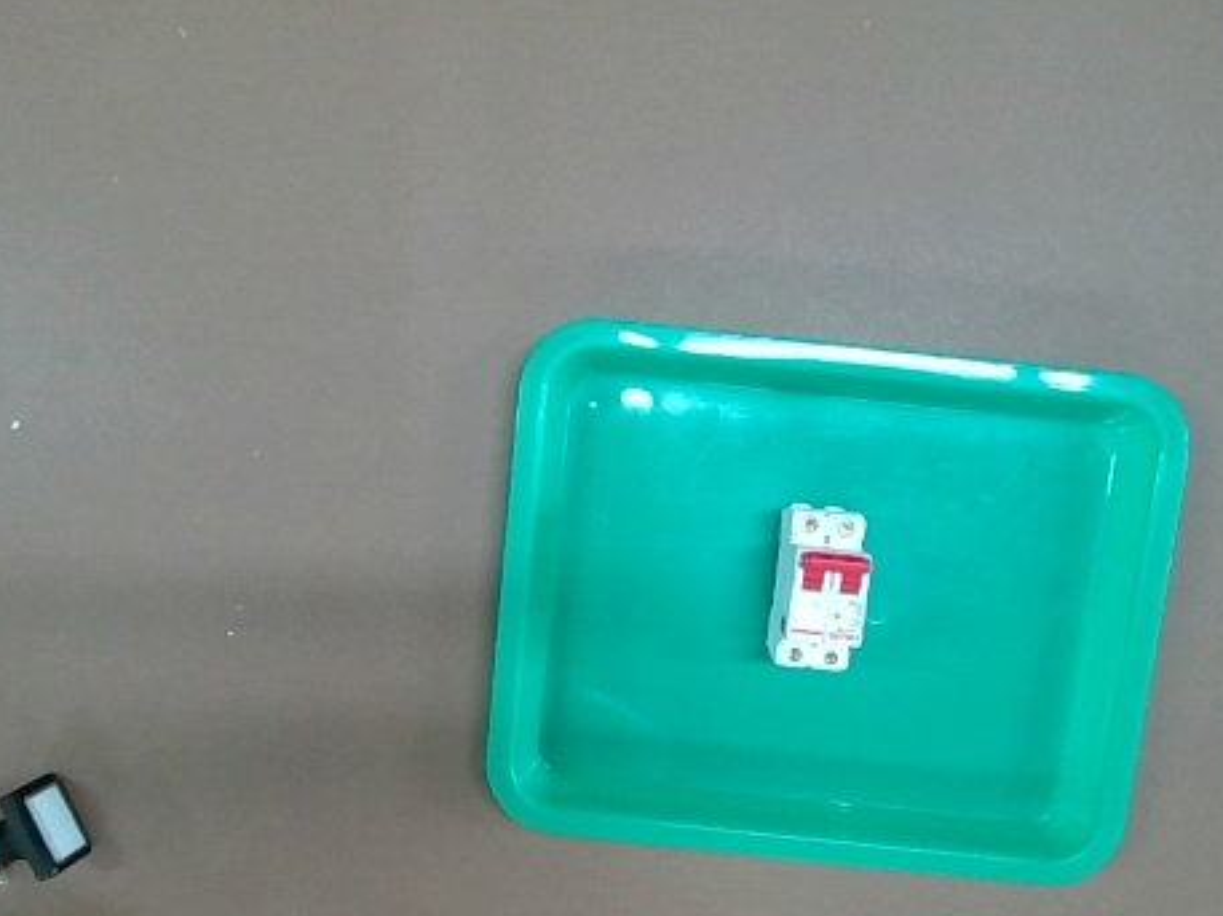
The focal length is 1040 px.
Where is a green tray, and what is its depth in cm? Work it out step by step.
Position in the image: (970, 748)
Endpoints: (503, 569), (1158, 637)
Size in pixels = √((1158 - 503)² + (637 - 569)²) = 659 px
True size ≈ 33.1 cm
Depth = focal length × true size / size in pixels = 1040 × 33.1 / 659 = 52.2 cm
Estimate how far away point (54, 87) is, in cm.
52.7
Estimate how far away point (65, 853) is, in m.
0.555
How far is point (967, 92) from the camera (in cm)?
51.3
